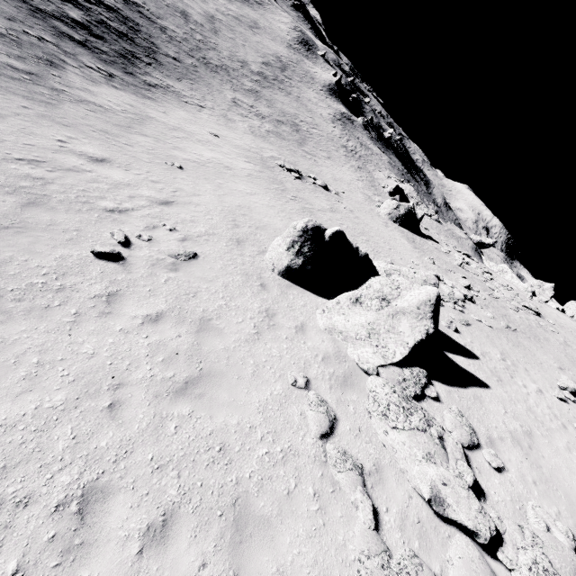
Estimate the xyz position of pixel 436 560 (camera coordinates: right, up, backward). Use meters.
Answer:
(2.71, -4.99, -5.28)

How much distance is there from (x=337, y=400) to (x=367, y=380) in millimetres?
1311

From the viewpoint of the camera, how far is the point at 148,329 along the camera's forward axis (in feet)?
22.0

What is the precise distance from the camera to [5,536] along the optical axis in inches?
140

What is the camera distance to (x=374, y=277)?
10.7 meters

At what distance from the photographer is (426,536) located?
5.53m

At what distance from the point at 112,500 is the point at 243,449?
2.15 m

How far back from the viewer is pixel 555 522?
655 cm

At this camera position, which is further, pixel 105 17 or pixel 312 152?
pixel 312 152

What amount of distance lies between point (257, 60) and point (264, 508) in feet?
256

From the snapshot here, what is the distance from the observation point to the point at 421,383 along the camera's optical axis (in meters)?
8.70

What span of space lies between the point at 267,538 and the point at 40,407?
4.24 meters

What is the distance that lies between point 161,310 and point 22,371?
2.84 meters

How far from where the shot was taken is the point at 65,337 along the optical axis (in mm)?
5738

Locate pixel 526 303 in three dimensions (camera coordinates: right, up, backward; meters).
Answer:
(17.98, -1.19, -21.75)

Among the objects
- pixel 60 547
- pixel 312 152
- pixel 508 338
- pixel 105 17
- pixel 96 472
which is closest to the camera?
pixel 60 547

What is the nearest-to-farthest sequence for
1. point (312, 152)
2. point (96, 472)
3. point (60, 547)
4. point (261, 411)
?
point (60, 547)
point (96, 472)
point (261, 411)
point (312, 152)

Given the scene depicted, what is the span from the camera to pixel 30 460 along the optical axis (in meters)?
4.17

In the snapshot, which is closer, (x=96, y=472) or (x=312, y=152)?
(x=96, y=472)

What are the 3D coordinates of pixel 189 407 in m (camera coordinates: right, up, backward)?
(-1.95, -2.36, -5.71)

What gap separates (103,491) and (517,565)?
25.0ft

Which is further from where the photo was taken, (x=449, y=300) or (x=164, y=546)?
(x=449, y=300)

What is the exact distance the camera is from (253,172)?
21406mm
